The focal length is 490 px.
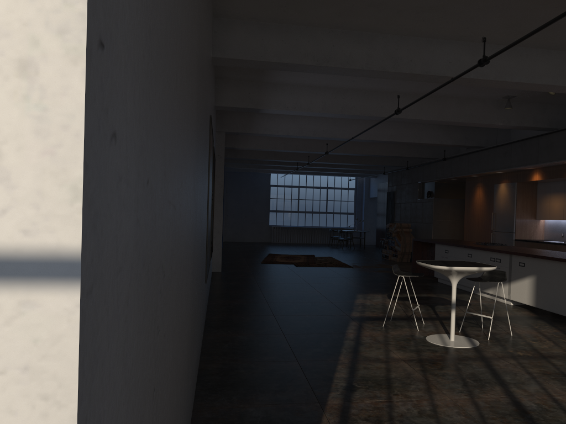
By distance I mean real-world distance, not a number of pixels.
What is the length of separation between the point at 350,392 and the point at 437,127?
33.3ft

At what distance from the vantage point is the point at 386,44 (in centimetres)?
664

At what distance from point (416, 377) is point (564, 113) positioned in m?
8.22

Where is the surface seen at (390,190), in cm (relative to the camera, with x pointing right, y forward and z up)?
(346, 1953, 130)

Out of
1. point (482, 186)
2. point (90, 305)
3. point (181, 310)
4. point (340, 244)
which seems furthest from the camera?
point (340, 244)

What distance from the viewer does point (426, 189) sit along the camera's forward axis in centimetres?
1633

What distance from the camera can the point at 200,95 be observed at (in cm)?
355

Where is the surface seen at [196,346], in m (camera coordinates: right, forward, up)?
(-0.88, 4.04, -1.03)

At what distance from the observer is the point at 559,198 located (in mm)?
11282

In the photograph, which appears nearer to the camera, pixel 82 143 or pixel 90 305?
pixel 82 143

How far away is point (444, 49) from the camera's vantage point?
6.78m

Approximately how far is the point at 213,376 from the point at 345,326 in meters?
2.58

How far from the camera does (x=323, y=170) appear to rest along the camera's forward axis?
22170 mm

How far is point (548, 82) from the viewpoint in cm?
705

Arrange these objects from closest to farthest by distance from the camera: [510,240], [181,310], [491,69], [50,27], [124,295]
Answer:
[50,27]
[124,295]
[181,310]
[491,69]
[510,240]

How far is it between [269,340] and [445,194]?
1147cm

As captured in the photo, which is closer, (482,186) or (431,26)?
(431,26)

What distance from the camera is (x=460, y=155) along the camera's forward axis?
44.9 feet

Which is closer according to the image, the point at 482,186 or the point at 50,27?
the point at 50,27

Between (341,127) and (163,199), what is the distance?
1141 centimetres

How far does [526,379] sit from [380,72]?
425cm

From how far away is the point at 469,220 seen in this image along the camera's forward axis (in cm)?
1424

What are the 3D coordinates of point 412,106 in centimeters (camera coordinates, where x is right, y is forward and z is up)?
(217, 977, 232)
